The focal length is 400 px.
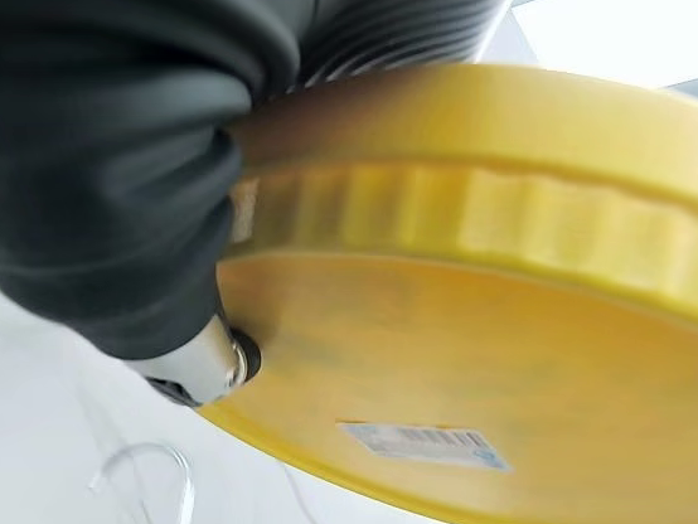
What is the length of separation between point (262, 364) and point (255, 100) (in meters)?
0.091

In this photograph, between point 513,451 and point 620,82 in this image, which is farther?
point 513,451

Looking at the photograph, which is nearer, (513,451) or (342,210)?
(342,210)

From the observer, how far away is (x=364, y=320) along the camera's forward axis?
10.0 cm

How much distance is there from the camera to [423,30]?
73mm

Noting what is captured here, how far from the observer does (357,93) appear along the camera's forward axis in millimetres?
73

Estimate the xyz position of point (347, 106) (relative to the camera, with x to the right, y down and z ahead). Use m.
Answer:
(-0.001, -0.027, 0.072)

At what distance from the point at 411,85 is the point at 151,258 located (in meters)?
0.052

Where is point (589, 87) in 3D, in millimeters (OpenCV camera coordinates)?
(36, -26, 66)

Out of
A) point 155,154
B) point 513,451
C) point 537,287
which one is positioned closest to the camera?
point 155,154

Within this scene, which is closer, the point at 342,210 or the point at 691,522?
the point at 342,210

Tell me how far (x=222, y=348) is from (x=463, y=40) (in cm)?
7.8

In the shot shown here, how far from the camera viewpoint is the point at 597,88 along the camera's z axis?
0.218 feet

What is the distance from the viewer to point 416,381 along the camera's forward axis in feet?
0.390

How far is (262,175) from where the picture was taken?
71 millimetres

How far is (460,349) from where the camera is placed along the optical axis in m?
0.100

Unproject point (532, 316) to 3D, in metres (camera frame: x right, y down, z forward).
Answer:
(0.036, 0.011, 0.082)

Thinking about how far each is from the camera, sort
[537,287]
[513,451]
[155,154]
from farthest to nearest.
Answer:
[513,451], [537,287], [155,154]

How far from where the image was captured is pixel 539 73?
69mm

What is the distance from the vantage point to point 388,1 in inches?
2.60

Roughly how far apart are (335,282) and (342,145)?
3.5 cm

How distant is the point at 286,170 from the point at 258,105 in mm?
17

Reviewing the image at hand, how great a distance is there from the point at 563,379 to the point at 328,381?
6.9cm
